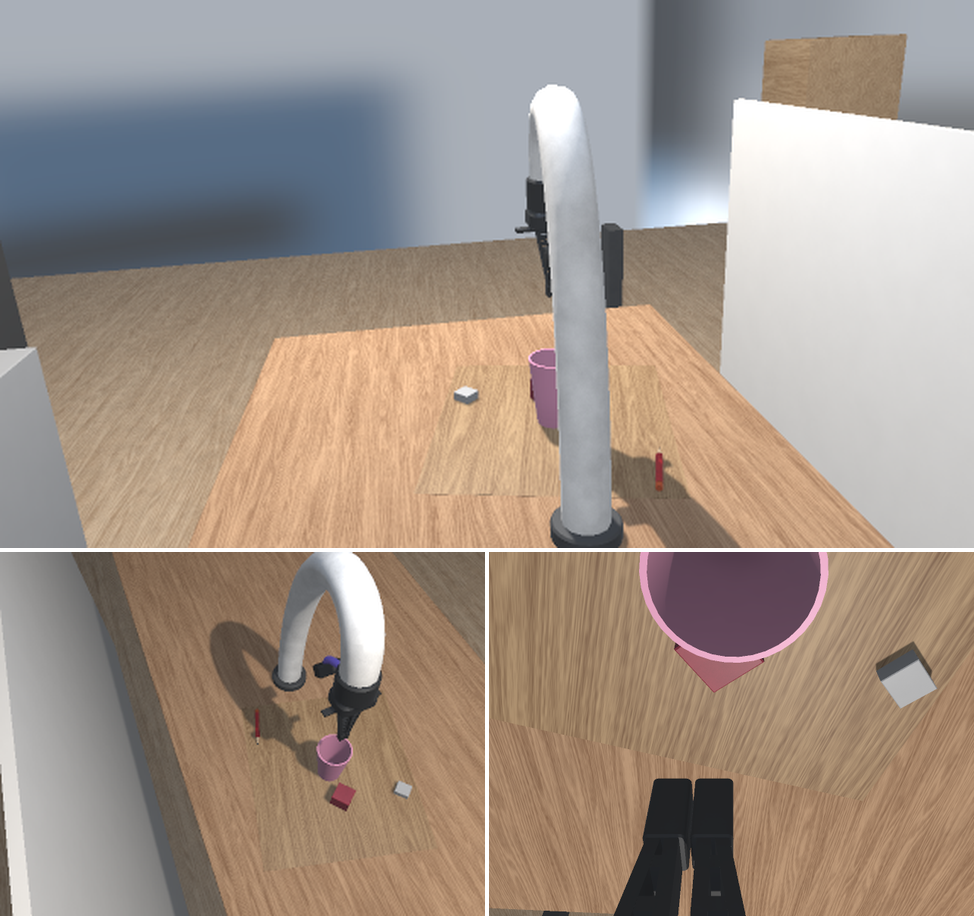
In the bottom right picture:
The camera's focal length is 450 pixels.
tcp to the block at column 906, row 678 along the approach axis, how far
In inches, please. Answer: Roughly 7.6 in ahead of the tips.
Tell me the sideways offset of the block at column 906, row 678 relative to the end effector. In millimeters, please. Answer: Approximately 135 mm right.
